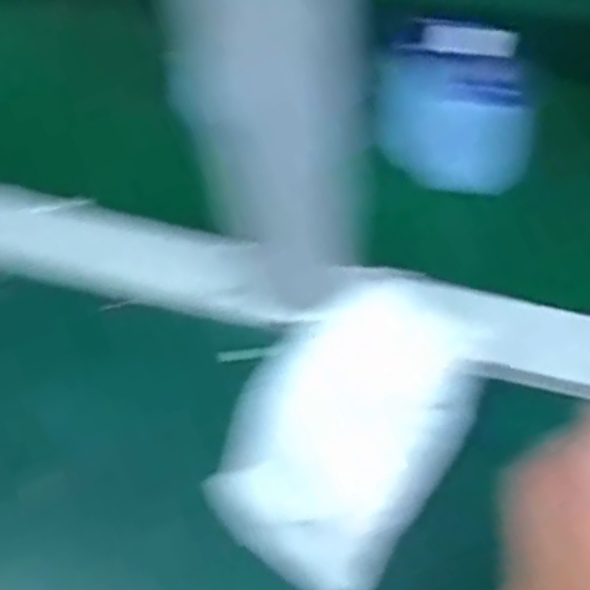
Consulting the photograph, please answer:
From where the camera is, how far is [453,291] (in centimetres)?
42.9

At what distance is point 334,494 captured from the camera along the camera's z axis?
0.39m

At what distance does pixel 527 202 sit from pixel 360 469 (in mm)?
299

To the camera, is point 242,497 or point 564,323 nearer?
point 242,497

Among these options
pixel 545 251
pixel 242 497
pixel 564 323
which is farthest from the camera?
pixel 545 251

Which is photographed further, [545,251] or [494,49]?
[545,251]

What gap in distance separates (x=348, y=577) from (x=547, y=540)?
0.358ft

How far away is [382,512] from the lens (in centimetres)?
38.6

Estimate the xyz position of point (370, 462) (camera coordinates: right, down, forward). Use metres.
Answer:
(0.035, 0.078, 0.393)

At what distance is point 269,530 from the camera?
1.234 feet

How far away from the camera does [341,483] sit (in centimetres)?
39.0

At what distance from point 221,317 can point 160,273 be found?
0.05 metres

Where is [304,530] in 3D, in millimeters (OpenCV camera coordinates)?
(4, 105, 378)

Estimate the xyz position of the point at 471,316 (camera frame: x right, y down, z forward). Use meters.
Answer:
(0.089, 0.010, 0.419)

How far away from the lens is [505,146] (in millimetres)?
444

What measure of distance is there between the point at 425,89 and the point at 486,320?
125 mm

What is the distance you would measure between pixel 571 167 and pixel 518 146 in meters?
0.16

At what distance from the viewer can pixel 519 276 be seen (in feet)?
2.07

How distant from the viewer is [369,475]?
1.283 ft

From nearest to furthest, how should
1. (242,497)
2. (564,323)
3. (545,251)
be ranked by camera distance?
(242,497) → (564,323) → (545,251)

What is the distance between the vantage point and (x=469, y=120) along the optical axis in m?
0.44

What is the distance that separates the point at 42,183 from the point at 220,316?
166mm
